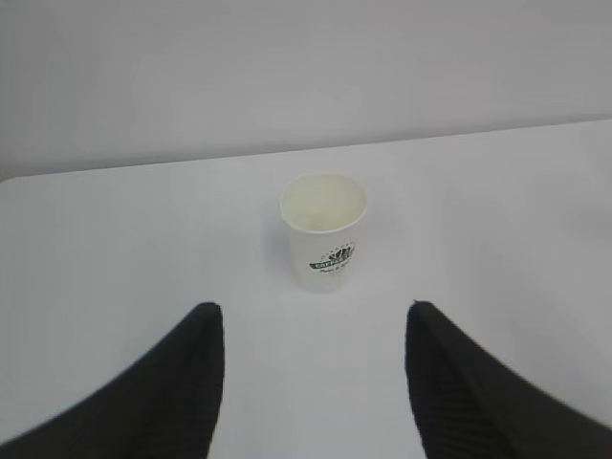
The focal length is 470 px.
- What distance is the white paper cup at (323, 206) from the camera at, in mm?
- About 522 mm.
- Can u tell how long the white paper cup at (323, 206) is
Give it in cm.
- Somewhere around 13.1 cm.
